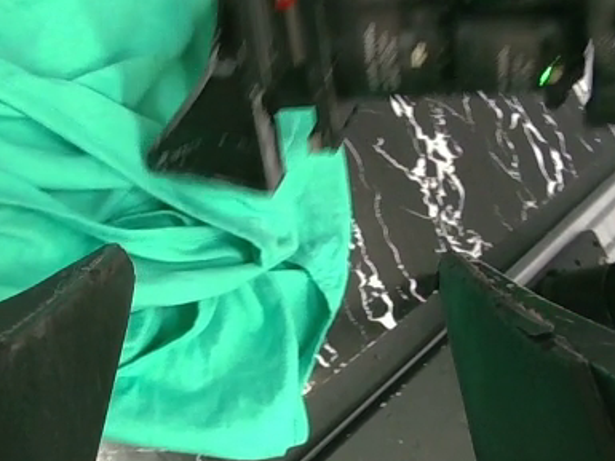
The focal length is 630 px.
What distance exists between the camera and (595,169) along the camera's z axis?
654mm

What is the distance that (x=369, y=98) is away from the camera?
29.5 cm

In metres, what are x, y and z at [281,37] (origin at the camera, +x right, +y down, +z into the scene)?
(-0.011, -0.085, 0.270)

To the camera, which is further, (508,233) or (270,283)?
(508,233)

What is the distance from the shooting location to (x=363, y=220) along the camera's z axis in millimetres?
458

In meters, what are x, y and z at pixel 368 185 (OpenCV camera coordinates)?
(0.045, -0.034, 0.468)

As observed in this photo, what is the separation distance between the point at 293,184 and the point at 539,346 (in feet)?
1.08

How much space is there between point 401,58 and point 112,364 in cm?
19.3

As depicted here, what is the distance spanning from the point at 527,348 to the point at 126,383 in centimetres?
26.7

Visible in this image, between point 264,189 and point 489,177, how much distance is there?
1.035 feet

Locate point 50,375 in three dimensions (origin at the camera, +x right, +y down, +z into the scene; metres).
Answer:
(-0.042, 0.024, 0.103)

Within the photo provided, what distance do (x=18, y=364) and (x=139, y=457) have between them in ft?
0.88

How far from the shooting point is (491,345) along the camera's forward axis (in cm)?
11.4

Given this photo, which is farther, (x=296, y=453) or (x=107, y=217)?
(x=296, y=453)

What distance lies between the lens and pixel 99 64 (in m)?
0.32

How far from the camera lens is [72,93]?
0.978 feet

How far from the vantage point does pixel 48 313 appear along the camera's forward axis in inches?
4.02

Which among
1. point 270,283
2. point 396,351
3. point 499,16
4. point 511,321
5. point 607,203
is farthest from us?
point 607,203

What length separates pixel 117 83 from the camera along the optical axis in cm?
31.7

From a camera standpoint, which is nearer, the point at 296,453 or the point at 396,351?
the point at 296,453

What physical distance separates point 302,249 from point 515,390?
30.7cm

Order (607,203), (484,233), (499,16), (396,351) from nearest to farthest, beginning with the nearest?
(499,16) → (396,351) → (484,233) → (607,203)

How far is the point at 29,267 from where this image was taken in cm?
29.4
